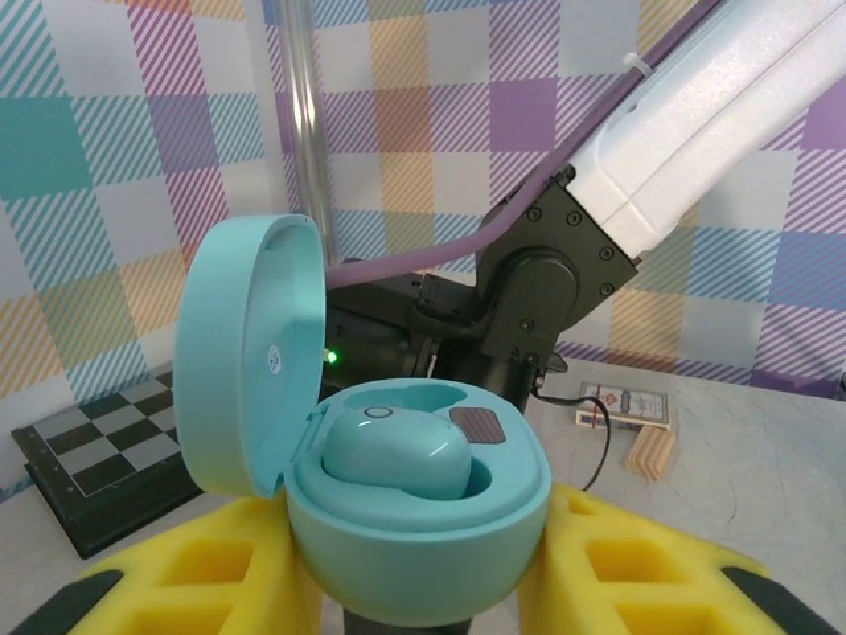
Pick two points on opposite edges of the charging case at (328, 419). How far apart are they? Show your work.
Actual size ≈ 5.5 cm
Endpoints: (184, 288), (513, 589)
Apparent size = √((513 − 184)² + (589 − 288)²) = 446 px
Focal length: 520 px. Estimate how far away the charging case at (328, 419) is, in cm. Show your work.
Depth = focal length × actual size / apparent size = 520 × 5.5 / 446 = 6.4 cm
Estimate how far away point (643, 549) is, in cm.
6.6
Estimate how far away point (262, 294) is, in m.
0.08
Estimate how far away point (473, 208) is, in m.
0.75
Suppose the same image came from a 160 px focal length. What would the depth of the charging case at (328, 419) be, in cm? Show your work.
Depth = focal length × actual size / apparent size = 160 × 5.5 / 446 = 2.0 cm
